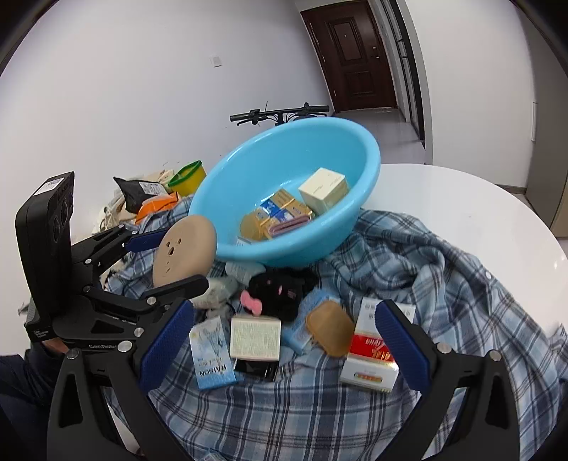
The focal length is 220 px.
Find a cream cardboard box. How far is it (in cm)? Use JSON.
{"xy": [323, 190], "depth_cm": 32.1}
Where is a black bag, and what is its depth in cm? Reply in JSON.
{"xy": [137, 192], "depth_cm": 53.7}
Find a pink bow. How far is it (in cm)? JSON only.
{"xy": [251, 303], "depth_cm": 23.6}
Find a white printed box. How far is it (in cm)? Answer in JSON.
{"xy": [255, 337], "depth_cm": 20.0}
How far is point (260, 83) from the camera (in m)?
1.482
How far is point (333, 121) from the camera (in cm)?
32.8
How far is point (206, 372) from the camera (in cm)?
21.5
